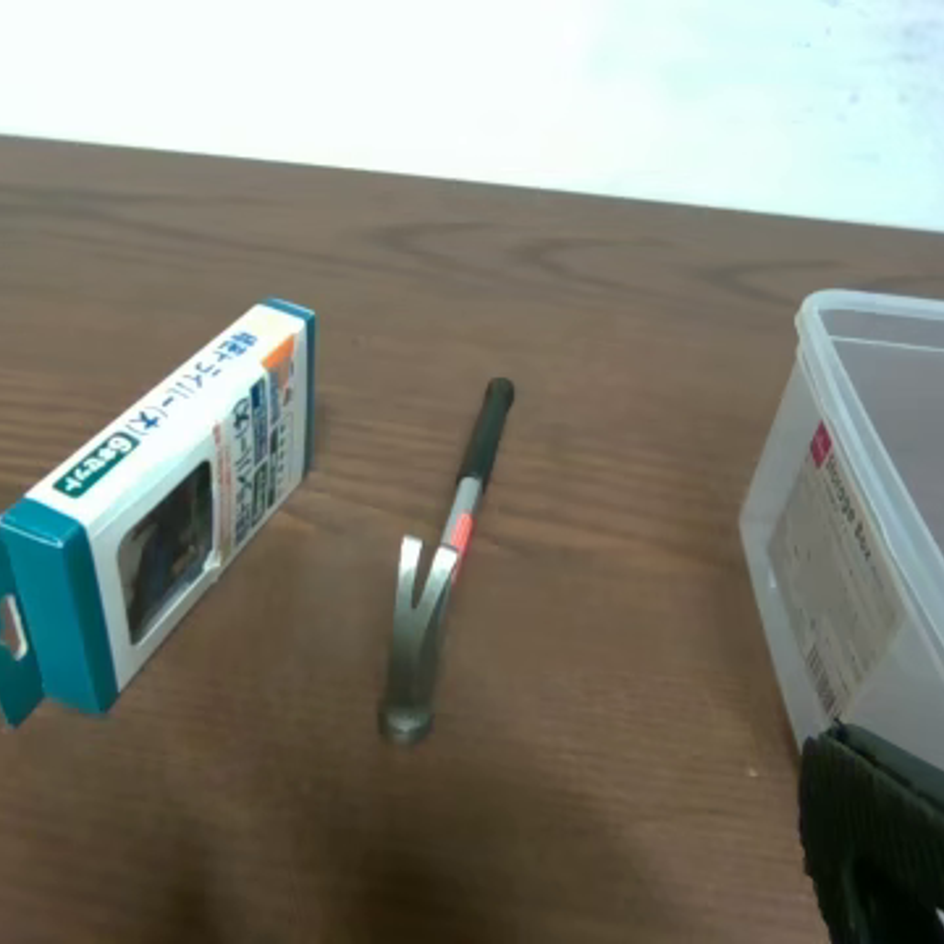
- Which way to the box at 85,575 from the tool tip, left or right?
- Left
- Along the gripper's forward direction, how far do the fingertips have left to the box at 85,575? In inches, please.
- 4.7in
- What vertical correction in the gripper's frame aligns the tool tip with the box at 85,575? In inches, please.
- Down 2.0in
